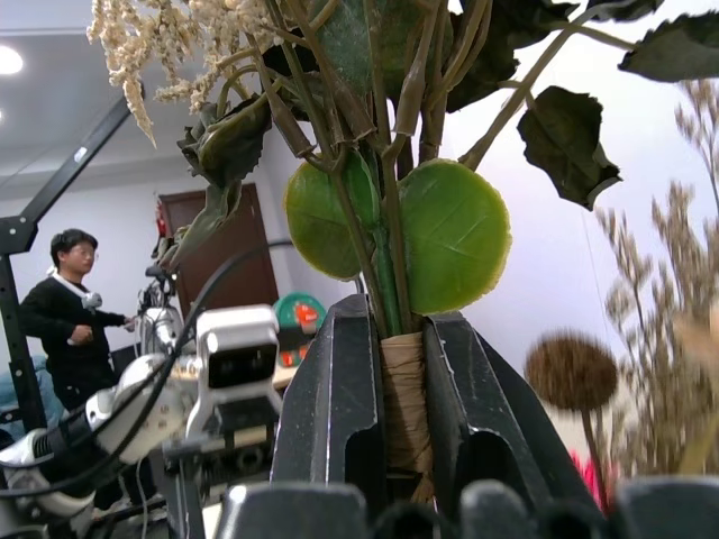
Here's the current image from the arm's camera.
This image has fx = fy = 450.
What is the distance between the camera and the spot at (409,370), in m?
approx. 0.080 m
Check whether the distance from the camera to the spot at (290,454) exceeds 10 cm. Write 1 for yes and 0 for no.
0
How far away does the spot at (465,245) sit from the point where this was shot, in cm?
approx. 8.1 cm
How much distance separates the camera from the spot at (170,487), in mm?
approx. 248 mm
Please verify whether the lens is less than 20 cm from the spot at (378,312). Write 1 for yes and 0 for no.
1
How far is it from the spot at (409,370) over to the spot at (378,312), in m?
approx. 0.012 m
